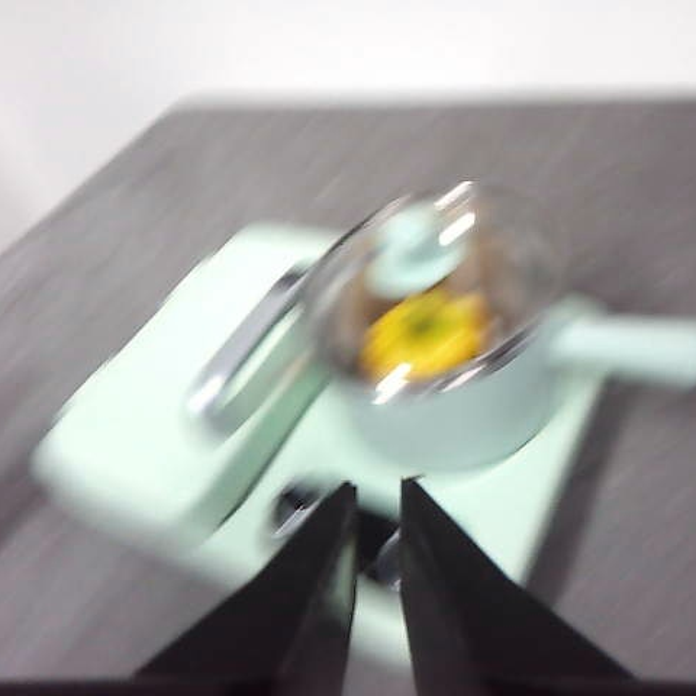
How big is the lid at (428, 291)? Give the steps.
Actual size ~ 15.6 cm
Opposite edges: (316, 344), (553, 234)
Size in the image = sqrt((553 - 316)**2 + (344 - 234)**2) = 261 px
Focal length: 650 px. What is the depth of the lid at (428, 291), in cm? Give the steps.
Distance from the camera = focal length * actual size / size in the image = 650 * 15.6 / 261 = 38.9 cm
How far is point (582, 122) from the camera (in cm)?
71.7
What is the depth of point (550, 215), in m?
0.632
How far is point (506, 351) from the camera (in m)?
0.349
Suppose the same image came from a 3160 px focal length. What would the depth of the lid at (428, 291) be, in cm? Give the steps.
Distance from the camera = focal length * actual size / size in the image = 3160 * 15.6 / 261 = 188.9 cm
